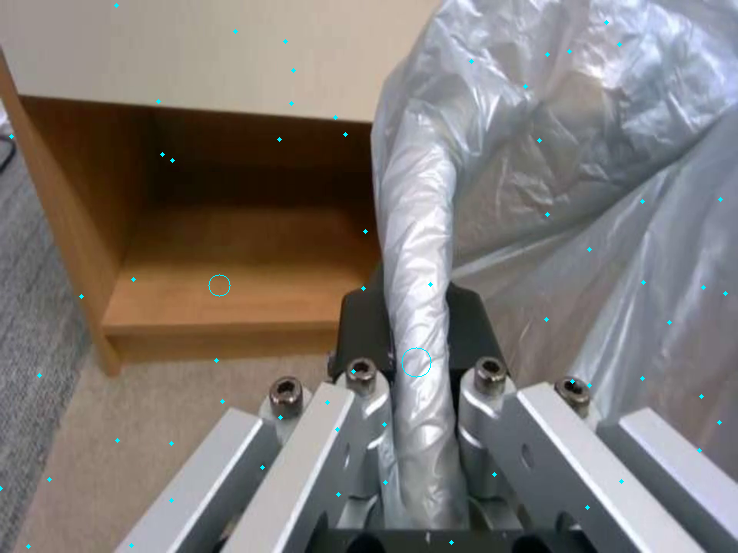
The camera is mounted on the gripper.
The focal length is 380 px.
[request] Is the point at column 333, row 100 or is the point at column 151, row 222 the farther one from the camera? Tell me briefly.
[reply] The point at column 151, row 222 is the more distant one.
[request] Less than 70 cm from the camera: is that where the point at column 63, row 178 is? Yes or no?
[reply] Yes.
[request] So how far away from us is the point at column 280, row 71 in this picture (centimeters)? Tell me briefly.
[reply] That's 31.8 cm.
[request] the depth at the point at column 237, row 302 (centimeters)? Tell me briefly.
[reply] That's 47.4 cm.
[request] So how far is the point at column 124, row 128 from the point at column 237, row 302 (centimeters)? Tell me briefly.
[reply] I'd say 23.1 cm.
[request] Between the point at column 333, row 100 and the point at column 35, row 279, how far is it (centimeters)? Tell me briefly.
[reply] I get 50.5 cm.
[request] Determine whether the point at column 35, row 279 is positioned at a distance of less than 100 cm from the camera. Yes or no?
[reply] Yes.
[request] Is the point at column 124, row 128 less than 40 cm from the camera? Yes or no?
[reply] No.
